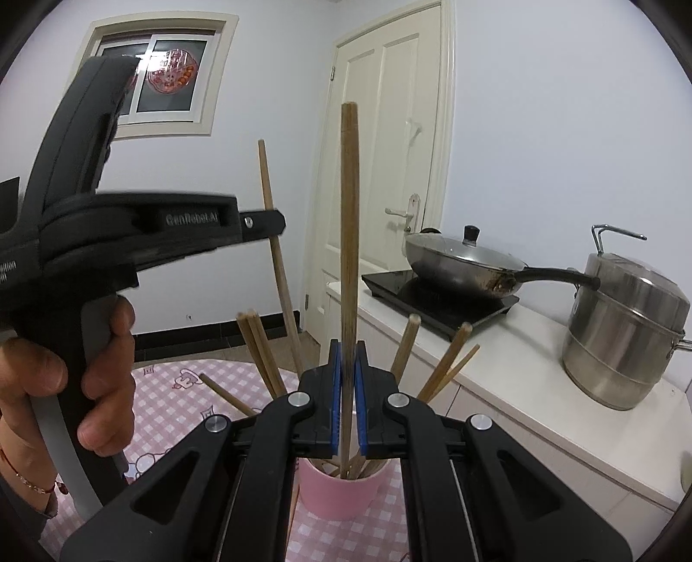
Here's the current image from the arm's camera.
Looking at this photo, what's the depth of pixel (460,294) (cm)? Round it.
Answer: 52
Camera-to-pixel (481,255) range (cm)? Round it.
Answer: 58
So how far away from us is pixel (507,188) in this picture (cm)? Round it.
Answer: 68
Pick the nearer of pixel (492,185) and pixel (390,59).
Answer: pixel (492,185)
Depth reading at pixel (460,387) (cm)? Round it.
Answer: 37
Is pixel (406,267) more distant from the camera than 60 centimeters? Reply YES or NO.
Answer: YES.
